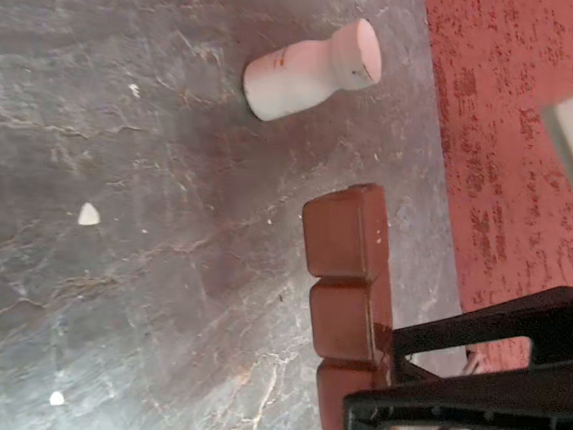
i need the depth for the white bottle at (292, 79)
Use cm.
24.4 cm
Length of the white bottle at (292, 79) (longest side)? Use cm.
7.6 cm
